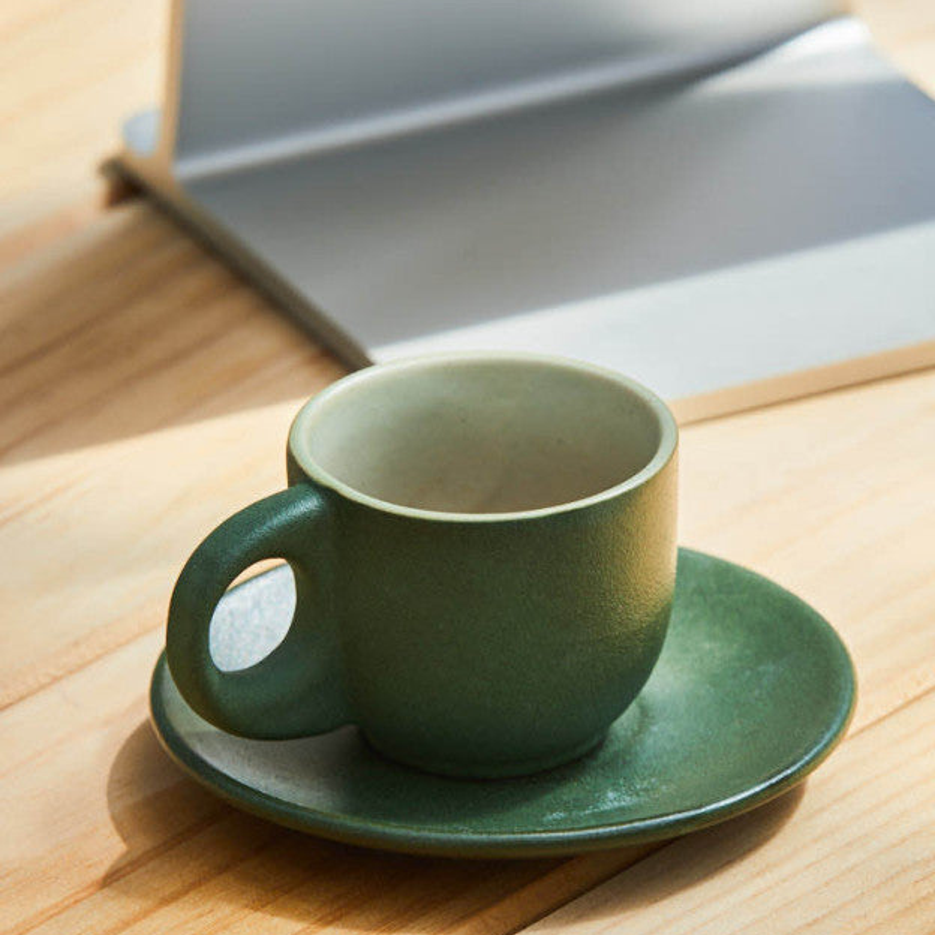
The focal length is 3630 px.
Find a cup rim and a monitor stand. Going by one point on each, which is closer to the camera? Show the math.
Cup rim: at (478, 355), depth ≈ 63.8 cm
Monitor stand: at (603, 116), depth ≈ 84.1 cm
Depths: 63.8 < 84.1
Answer: cup rim
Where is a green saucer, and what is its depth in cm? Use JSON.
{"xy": [627, 790], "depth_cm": 61.1}
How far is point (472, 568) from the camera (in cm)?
58.8
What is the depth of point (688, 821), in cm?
59.8
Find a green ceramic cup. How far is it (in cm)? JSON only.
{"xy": [451, 565], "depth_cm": 58.9}
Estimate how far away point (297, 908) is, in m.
0.600
